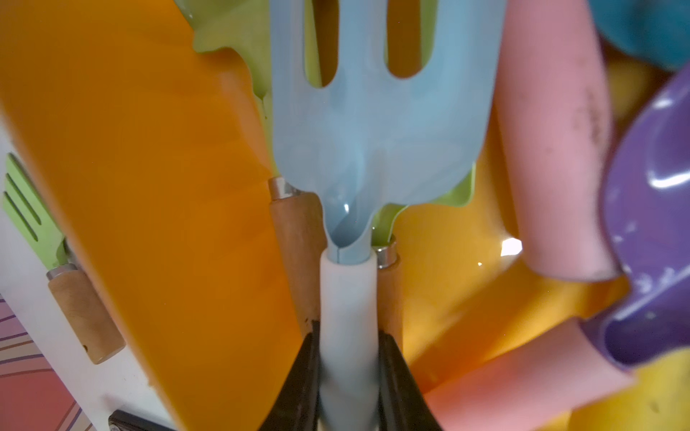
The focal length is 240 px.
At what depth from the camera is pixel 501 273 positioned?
0.337 feet

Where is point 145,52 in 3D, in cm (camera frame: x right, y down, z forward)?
(-7.5, -5.6, 9.0)

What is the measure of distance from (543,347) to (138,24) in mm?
180

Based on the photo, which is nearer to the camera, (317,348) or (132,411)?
(317,348)

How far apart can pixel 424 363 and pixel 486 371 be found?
39 millimetres

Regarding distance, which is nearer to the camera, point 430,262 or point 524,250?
point 524,250

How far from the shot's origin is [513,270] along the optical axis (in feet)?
0.331

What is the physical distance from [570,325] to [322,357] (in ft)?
0.263

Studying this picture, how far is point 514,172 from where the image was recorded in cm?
7.7

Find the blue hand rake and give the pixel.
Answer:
(373,129)

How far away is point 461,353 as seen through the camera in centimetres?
11.9

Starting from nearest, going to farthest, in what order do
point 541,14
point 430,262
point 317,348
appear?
1. point 541,14
2. point 317,348
3. point 430,262

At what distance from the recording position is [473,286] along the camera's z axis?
108 mm

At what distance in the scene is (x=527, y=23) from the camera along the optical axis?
0.064 metres

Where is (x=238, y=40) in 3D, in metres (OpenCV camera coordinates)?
(-0.044, -0.066, 0.099)

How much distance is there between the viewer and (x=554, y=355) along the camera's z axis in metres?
0.078

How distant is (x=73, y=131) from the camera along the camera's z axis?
0.070m

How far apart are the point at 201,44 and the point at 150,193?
0.065 metres
